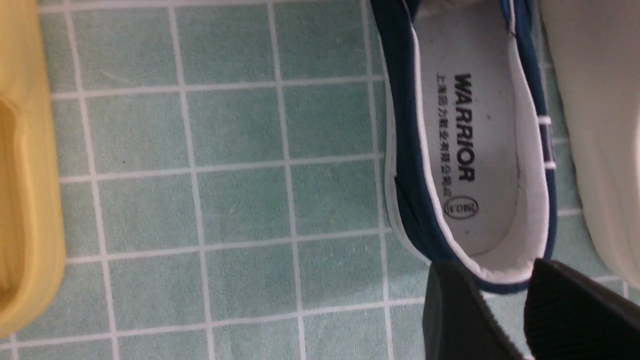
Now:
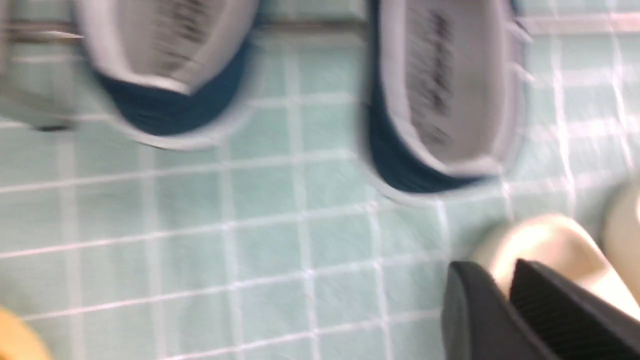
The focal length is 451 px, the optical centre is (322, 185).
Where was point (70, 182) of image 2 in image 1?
out of view
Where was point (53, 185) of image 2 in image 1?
out of view
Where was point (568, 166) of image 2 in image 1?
out of view
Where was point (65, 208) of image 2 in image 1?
out of view
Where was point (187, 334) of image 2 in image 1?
out of view
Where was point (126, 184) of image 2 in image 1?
out of view
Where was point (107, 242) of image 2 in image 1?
out of view
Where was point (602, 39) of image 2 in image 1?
out of view
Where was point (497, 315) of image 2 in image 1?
on the gripper
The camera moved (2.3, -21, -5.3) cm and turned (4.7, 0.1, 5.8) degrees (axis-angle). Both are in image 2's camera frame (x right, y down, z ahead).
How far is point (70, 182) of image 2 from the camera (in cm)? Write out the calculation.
Match in image 1: out of view, so can't triangulate
Depth ≈ 27.5 cm
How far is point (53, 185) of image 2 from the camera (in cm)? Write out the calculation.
Match in image 1: out of view, so can't triangulate
Depth ≈ 27.3 cm
